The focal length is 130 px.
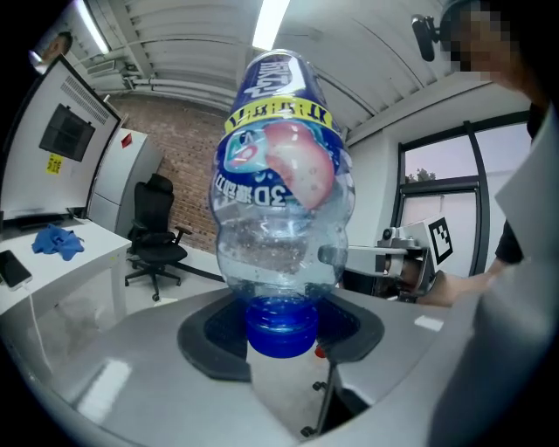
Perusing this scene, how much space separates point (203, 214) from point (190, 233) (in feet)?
1.465

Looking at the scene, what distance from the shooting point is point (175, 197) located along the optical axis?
1.590 m

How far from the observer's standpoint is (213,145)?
1.684 meters

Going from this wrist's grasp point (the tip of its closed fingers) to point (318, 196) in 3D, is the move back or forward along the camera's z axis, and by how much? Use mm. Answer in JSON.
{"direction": "back", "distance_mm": 53}

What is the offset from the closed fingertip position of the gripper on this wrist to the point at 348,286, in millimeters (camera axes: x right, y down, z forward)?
(91, 39, 54)

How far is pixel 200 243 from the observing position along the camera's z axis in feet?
5.649

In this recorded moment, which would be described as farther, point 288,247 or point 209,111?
point 209,111

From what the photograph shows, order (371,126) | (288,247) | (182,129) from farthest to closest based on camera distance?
(182,129), (371,126), (288,247)

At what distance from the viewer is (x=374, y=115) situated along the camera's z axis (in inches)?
50.64

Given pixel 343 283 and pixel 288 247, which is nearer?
pixel 288 247

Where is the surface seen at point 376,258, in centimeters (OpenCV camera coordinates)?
(10.9, 4.1, 12.3)

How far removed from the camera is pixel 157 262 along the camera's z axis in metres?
0.884

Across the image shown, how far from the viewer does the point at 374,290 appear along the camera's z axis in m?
0.154

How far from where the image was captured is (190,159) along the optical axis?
161.0 centimetres

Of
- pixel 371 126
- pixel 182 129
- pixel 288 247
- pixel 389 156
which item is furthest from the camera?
pixel 182 129

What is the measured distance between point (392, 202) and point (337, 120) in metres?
1.489

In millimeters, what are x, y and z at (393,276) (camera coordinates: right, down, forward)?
(134, 64, 119)

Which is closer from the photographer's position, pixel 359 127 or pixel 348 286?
pixel 348 286

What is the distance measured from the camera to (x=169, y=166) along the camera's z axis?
1525 millimetres

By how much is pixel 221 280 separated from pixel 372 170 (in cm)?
251.7

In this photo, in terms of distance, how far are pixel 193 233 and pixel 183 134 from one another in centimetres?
151.8

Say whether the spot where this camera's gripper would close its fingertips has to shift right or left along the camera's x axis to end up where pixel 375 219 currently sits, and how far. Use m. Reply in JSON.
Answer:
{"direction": "right", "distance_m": 0.965}

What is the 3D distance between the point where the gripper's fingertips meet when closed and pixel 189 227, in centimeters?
200.9

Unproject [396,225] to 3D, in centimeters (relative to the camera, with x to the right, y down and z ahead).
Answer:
(125.5, 4.4, 112.3)

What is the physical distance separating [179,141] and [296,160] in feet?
7.899

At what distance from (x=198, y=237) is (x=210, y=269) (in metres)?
0.497

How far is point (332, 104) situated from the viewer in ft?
4.655
